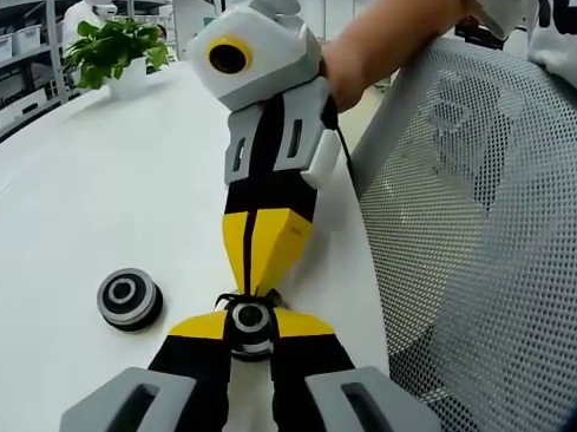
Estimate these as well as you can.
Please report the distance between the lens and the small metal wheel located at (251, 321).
12.4cm
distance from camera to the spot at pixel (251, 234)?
13.8cm
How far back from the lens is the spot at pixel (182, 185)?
24.5cm
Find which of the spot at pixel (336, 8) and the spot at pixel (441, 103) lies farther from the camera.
the spot at pixel (336, 8)
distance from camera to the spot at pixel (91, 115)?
50.0cm
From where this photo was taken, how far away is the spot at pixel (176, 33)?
342.5cm
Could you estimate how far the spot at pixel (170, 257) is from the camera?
17.3cm
